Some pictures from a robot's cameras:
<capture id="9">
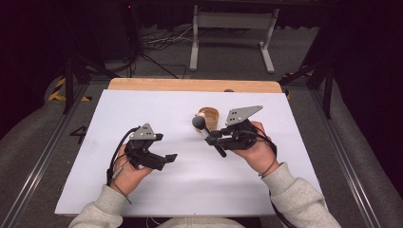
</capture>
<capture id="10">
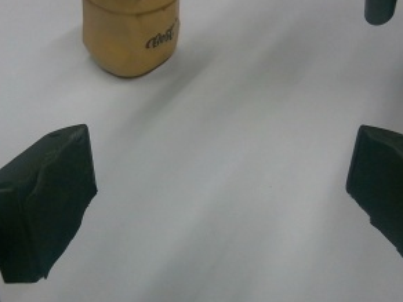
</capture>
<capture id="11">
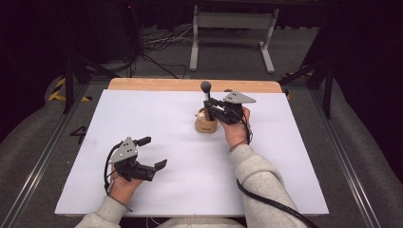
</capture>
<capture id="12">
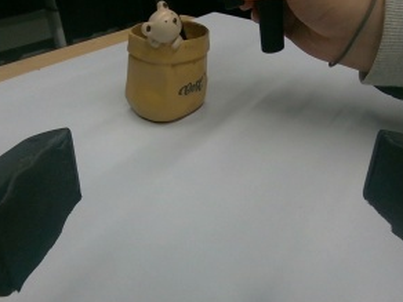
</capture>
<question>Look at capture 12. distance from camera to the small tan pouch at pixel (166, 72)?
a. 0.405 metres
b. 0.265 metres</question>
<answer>b.</answer>
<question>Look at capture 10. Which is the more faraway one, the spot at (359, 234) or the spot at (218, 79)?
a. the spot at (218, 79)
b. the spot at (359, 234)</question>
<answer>a.</answer>
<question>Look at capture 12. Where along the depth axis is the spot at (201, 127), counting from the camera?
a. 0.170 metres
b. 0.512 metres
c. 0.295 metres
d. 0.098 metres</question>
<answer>c.</answer>
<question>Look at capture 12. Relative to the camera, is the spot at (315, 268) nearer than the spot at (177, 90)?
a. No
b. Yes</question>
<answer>b.</answer>
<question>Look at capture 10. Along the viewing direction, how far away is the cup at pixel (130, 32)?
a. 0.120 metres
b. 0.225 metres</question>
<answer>b.</answer>
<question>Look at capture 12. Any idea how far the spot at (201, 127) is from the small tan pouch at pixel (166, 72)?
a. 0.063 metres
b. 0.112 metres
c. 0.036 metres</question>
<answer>a.</answer>
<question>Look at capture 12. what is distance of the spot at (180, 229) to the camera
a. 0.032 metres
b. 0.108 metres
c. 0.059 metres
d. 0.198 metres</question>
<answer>d.</answer>
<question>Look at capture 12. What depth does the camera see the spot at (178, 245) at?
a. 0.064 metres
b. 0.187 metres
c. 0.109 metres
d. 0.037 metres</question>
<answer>b.</answer>
